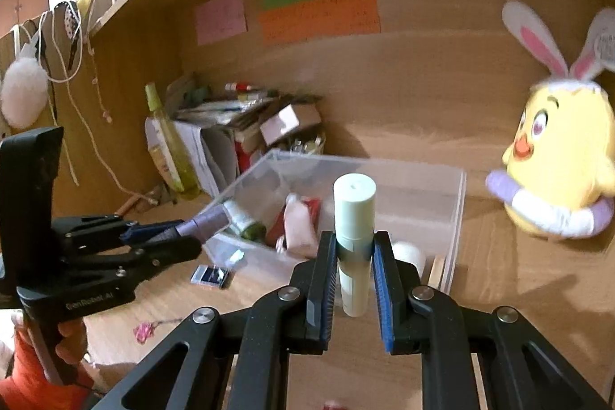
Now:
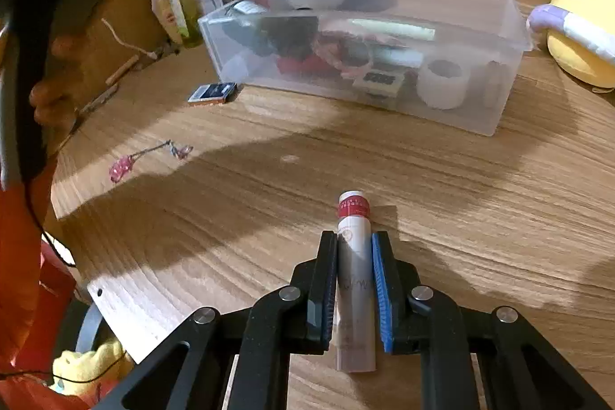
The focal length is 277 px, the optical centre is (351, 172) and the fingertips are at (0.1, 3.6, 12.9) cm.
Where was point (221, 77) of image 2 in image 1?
[215, 263]
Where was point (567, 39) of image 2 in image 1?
[517, 212]
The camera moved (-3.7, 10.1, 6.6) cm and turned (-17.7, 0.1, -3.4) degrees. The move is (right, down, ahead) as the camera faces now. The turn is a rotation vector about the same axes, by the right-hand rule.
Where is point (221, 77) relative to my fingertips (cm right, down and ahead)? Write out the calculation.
Match in image 1: (215, 263)
Lens distortion: too large to triangulate
Estimated depth ~ 24.5 cm
Right of the camera ~ -13.1 cm
Down from the camera ~ -9.6 cm
From the fingertips = (right, down, depth) - fingertips = (-13.1, -9.6, 24.5) - (0.1, 3.6, 12.9) = (-13.2, -13.2, 11.6) cm
Would the fingertips close on that exact spot? no
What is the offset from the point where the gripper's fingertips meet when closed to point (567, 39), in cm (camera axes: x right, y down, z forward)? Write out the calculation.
Match in image 1: (517, 212)
Lens distortion: too large to triangulate
Estimated depth ~ 18.0 cm
Right of the camera ~ 20.6 cm
Down from the camera ~ -12.8 cm
From the fingertips = (right, down, depth) - fingertips = (20.6, -12.8, 18.0) - (0.1, 3.6, 12.9) = (20.5, -16.4, 5.1) cm
Would the fingertips close on that exact spot? no
